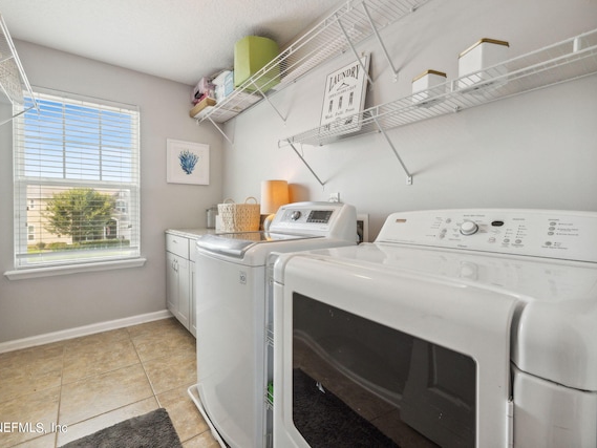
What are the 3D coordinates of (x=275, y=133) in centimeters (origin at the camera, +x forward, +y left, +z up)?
(238, 20, 75)

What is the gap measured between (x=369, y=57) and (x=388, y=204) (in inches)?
33.0

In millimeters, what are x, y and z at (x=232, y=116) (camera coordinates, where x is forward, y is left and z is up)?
(2976, 695, 1120)

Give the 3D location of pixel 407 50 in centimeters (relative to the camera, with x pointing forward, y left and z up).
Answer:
(145, -54, 86)

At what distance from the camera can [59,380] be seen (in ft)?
6.02

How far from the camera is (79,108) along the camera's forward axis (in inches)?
96.6

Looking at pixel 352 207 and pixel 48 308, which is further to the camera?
pixel 48 308

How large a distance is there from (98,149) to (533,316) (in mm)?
3143

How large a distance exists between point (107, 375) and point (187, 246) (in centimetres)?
103

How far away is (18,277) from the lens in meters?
2.20

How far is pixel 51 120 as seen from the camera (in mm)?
2331

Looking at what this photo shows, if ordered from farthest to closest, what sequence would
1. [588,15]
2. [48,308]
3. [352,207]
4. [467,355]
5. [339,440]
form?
[48,308] → [352,207] → [588,15] → [339,440] → [467,355]

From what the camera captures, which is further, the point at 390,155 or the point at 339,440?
the point at 390,155

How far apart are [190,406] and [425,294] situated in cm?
166

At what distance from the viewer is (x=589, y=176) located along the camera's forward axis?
0.98m

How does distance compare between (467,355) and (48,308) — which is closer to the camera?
(467,355)

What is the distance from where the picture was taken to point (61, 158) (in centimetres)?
238

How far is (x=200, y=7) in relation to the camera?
1.83 metres

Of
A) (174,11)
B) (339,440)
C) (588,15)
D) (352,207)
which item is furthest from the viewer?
(174,11)

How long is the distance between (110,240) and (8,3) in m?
1.81

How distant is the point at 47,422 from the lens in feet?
4.82

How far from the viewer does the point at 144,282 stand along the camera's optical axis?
280 cm

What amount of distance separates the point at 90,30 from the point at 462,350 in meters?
2.92
